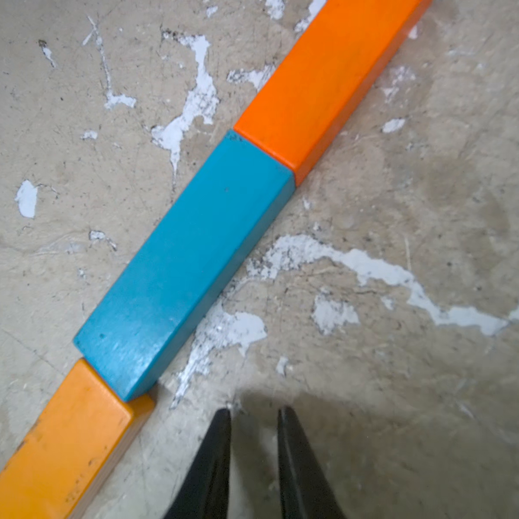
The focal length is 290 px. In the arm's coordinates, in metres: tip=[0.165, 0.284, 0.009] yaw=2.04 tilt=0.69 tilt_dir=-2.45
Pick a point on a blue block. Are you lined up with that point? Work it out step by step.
Blue block: pixel (148, 314)
Where the gripper would land if lowered vertically: (255, 420)
Gap right in the picture ≈ -0.034 m
Gap up in the picture ≈ 0.033 m
Picture right, in the arm's axes = (cos(yaw), sin(yaw)) = (cos(2.04), sin(2.04)) = (-0.452, 0.892)
Picture up, in the arm's axes = (-sin(yaw), cos(yaw)) = (-0.892, -0.452)
Move = gap right × picture right + gap up × picture up = -0.034 × (-0.452, 0.892) + 0.033 × (-0.892, -0.452) = (-0.014, -0.045) m
New position = tip + move = (0.165, 0.284) + (-0.014, -0.045) = (0.151, 0.239) m
Length of the move = √((-0.014)² + (-0.045)²) = 0.047 m
Lined up (within 0.02 m)? 0.047 ≥ 0.02, so no
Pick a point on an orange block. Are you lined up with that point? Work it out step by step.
Orange block: pixel (295, 116)
Where the gripper would land if lowered vertically: (255, 420)
Gap right in the picture ≈ 0.016 m
Gap up in the picture ≈ 0.096 m
Picture right, in the arm's axes = (cos(yaw), sin(yaw)) = (cos(2.04), sin(2.04)) = (-0.452, 0.892)
Picture up, in the arm's axes = (-sin(yaw), cos(yaw)) = (-0.892, -0.452)
Move = gap right × picture right + gap up × picture up = 0.016 × (-0.452, 0.892) + 0.096 × (-0.892, -0.452) = (-0.093, -0.029) m
New position = tip + move = (0.165, 0.284) + (-0.093, -0.029) = (0.072, 0.255) m
Length of the move = √((-0.093)² + (-0.029)²) = 0.097 m
Lined up (within 0.02 m)? 0.097 ≥ 0.02, so no
